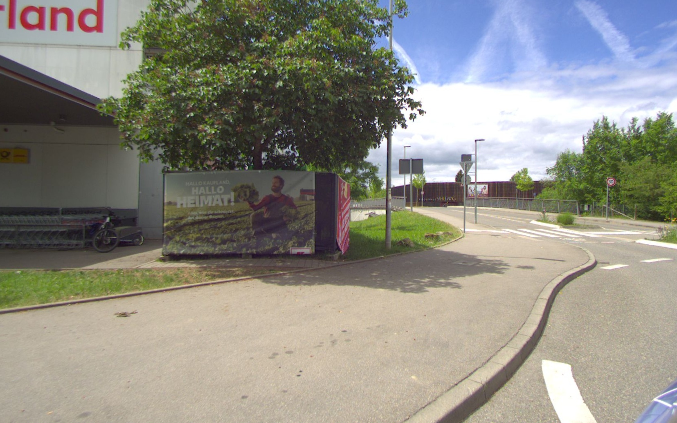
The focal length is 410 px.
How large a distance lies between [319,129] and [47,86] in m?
7.75

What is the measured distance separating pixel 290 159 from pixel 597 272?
841 cm

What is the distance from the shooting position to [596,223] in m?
23.8

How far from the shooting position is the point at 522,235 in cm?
1862

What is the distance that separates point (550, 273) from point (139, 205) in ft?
46.2

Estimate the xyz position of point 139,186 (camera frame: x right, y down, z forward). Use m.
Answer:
(-7.64, -0.91, 15.61)

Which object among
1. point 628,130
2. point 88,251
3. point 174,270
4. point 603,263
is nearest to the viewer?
point 174,270

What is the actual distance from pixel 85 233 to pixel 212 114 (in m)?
7.98

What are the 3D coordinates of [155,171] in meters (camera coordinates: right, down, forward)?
(-7.04, -1.48, 15.60)

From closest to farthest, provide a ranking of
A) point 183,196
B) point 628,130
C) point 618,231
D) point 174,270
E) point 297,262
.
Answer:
1. point 174,270
2. point 297,262
3. point 183,196
4. point 618,231
5. point 628,130

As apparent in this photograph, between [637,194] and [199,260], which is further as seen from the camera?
[637,194]

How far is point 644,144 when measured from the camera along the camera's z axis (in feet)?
114

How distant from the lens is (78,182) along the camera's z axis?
15496mm

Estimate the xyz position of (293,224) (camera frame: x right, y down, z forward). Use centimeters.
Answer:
(-106, 30, 964)

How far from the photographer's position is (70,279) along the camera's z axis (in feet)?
22.7

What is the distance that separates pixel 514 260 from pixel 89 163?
49.9 ft

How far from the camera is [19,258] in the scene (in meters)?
10.2

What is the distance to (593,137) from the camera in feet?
125

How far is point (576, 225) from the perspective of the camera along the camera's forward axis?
76.8ft

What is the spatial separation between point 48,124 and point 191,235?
10.3 m

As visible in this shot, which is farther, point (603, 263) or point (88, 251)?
point (88, 251)

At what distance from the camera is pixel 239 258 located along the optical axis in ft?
30.3

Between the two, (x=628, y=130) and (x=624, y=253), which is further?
(x=628, y=130)
